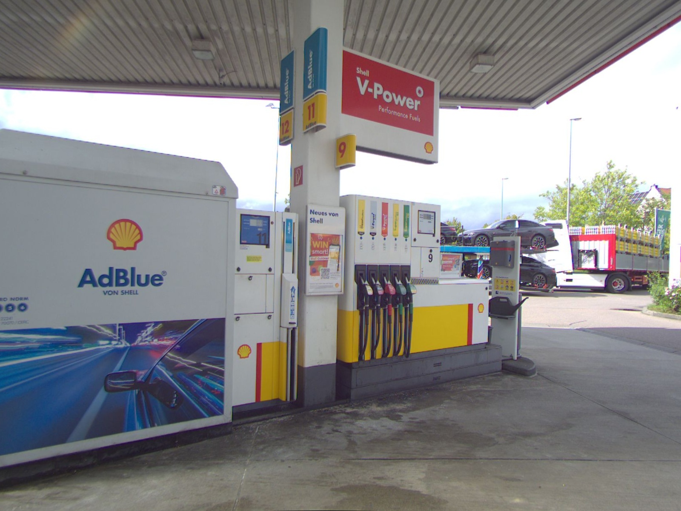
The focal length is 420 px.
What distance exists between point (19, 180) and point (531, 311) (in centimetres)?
1343

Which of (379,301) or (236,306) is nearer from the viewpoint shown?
(236,306)

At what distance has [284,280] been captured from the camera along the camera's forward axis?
3928mm

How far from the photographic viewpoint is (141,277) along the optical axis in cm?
317

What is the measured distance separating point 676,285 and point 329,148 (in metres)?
14.4

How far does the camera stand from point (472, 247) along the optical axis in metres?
20.7

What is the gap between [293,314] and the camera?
4310 millimetres

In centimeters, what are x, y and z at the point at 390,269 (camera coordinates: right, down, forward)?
(55, 15, 470)

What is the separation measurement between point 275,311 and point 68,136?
2138mm

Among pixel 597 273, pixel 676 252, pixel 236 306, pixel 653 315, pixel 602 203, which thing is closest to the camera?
pixel 236 306

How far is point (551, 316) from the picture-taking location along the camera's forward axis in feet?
40.8

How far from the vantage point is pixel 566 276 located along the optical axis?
24077mm

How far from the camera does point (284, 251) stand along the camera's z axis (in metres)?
4.03

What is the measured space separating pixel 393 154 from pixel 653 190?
241ft

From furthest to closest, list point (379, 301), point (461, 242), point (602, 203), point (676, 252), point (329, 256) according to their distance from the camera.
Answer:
1. point (602, 203)
2. point (461, 242)
3. point (676, 252)
4. point (379, 301)
5. point (329, 256)

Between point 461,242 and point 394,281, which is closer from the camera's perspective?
point 394,281

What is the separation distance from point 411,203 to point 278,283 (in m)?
1.89

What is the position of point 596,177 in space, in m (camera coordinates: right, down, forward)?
(36.79, -10.76, 61.59)

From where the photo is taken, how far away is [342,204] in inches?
177

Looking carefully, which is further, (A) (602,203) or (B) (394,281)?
(A) (602,203)

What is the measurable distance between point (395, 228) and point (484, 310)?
240 centimetres

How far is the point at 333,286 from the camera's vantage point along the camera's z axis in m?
4.33

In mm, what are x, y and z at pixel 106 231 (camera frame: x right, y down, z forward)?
(-1733, -173, 3039)
